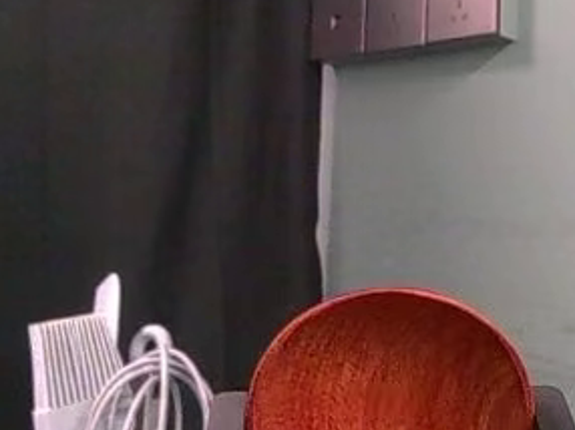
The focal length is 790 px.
(1) Estimate the camera's range to pixel 362,127.
Solution: 920 millimeters
(2) Tell me the distance from the viewpoint to pixel 71,3.
Solution: 837 millimeters
(3) Along the viewing direction, how far away is pixel 358,141?
Solution: 925 millimeters
(4) Tell me if pixel 266,302 is beyond 500 millimeters from the camera.
Solution: yes
(5) Give the depth of pixel 282,197 relative to the camera.
Solution: 930 millimeters
(6) Estimate depth: pixel 71,113.
Solution: 848 millimeters
(7) Judge whether pixel 467,205 lies more than 600 millimeters away from the camera.
Solution: yes
(8) Quick check: how far is pixel 358,141 from pixel 362,127?
Solution: 17 millimeters
